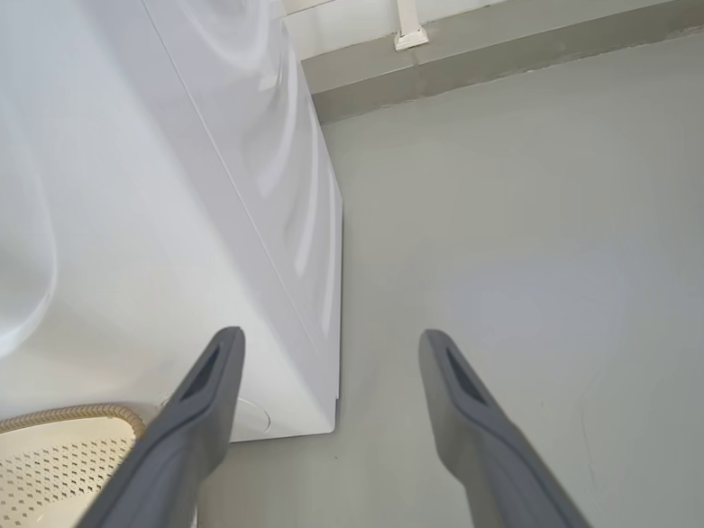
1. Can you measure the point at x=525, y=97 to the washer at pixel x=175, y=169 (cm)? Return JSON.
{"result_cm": 71.4}
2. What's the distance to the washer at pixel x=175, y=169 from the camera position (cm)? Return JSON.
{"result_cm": 22.2}
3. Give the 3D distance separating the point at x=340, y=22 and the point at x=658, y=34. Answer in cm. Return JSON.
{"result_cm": 56.6}
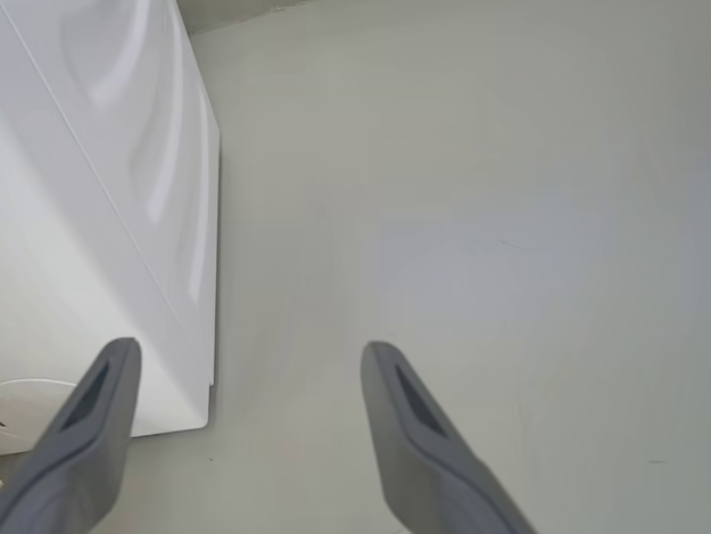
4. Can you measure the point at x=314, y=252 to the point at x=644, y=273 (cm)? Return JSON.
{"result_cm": 24.9}
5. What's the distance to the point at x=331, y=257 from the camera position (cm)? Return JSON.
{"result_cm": 50.4}
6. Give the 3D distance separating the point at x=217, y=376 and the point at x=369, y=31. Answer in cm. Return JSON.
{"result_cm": 52.8}
